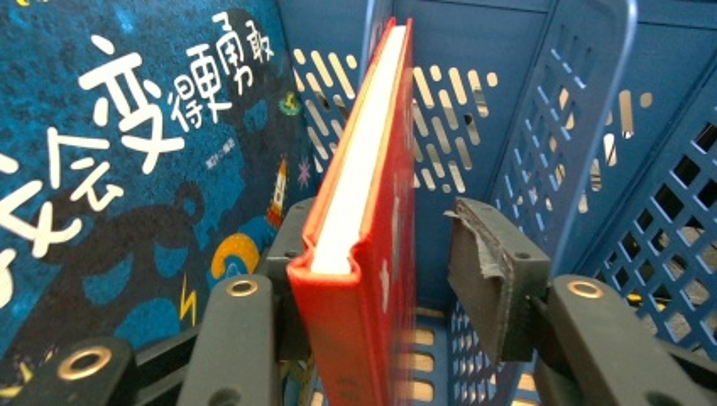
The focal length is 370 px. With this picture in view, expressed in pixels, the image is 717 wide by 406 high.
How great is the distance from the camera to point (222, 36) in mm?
157

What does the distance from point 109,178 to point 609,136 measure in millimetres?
246

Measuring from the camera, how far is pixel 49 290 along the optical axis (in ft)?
0.298

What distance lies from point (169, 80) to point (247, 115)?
5.0 cm

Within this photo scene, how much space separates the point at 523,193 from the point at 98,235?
0.586ft

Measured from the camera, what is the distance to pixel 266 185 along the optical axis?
0.196 metres

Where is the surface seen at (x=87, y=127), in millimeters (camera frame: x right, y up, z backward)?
(-74, 21, -99)

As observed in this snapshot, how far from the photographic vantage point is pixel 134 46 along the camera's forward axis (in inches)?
4.49

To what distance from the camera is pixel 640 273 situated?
0.222 m

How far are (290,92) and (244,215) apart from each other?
8.6 centimetres

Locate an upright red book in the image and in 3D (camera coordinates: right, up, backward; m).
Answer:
[364,220], at (0.001, -0.002, -0.050)

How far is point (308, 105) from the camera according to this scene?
0.239 m

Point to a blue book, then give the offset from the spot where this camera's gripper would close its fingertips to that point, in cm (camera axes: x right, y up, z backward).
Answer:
[127, 170], offset (-7.9, 1.7, 0.0)

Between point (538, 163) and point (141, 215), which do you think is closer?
point (141, 215)

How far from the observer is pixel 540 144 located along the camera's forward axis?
0.563 feet

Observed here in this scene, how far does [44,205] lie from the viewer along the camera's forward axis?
0.089 metres

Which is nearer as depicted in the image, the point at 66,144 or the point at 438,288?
the point at 66,144

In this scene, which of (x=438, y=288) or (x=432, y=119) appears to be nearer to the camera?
(x=432, y=119)

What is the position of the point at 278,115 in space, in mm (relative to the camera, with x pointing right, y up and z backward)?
(-45, 49, -207)
